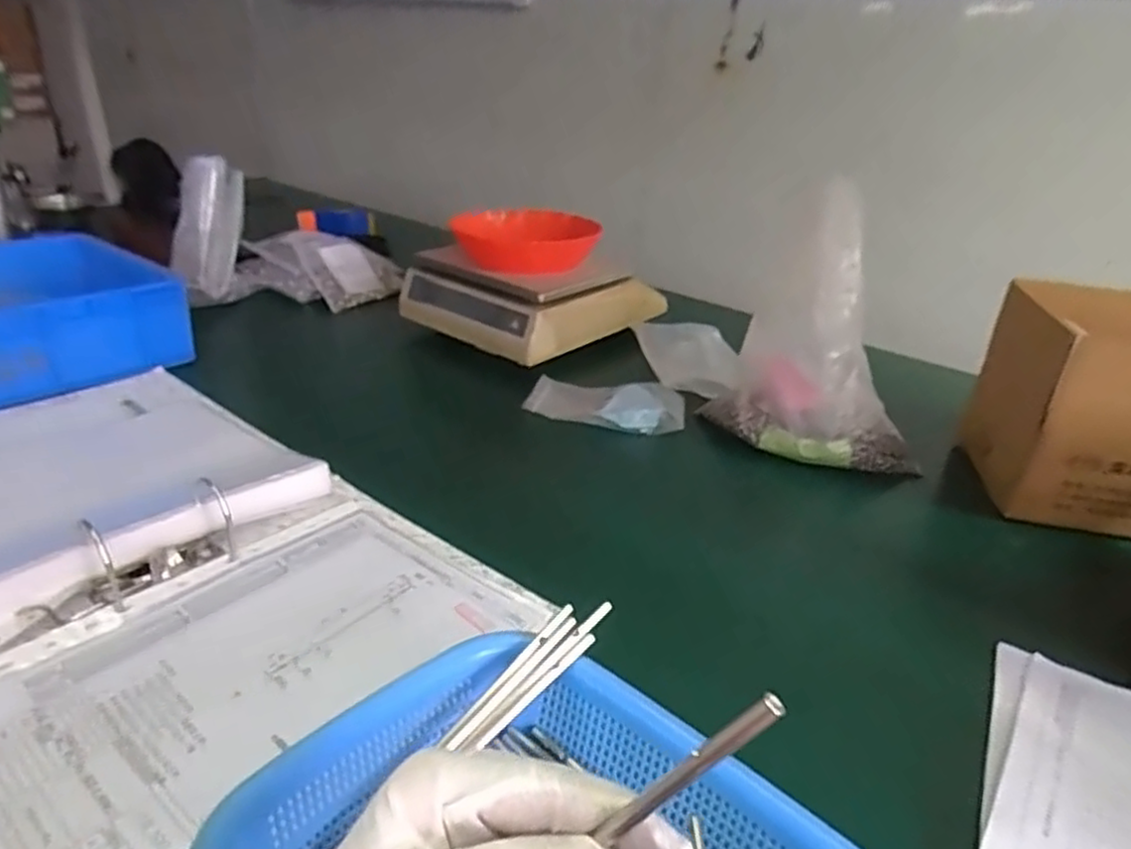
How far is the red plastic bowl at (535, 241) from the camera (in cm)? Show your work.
Edge pixels: (450, 230), (603, 230)
Real size ≈ 22.1 cm
Apparent size = 603 - 450 = 153 px
Focal length ≈ 710 px
Depth = focal length × real size / apparent size = 710 × 22.1 / 153 = 102.6 cm
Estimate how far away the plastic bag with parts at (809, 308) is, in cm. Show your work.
Edge pixels: (837, 175), (900, 474)
Real size ≈ 31.8 cm
Apparent size = √((900 - 837)² + (474 - 175)²) = 306 px
Depth = focal length × real size / apparent size = 710 × 31.8 / 306 = 73.8 cm
